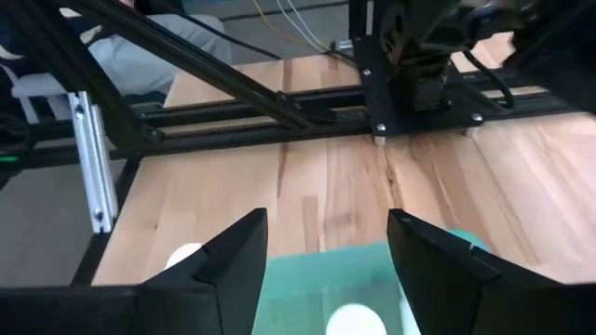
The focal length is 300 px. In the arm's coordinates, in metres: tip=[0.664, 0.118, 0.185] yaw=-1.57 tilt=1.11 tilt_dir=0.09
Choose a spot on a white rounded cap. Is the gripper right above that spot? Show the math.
White rounded cap: pixel (355, 320)
Going straight down, the gripper lands at: (350, 311)
Gap right in the image ≈ 0.002 m
Gap up in the image ≈ -0.005 m
Image right, in the arm's axes = (cos(yaw), sin(yaw)) = (cos(-1.57), sin(-1.57)) = (0.001, -1.000)
Image up, in the arm's axes = (-sin(yaw), cos(yaw)) = (1.000, 0.001)
Move = gap right × image right + gap up × image up = 0.002 × (0.001, -1.000) + (-0.005) × (1.000, 0.001) = (-0.005, -0.002) m
Goal = tip + move = (0.664, 0.118) + (-0.005, -0.002) = (0.659, 0.116) m
Length of the move = √((-0.005)² + (-0.002)²) = 0.005 m
Lined up (within 0.02 m)? 0.005 < 0.02, so yes
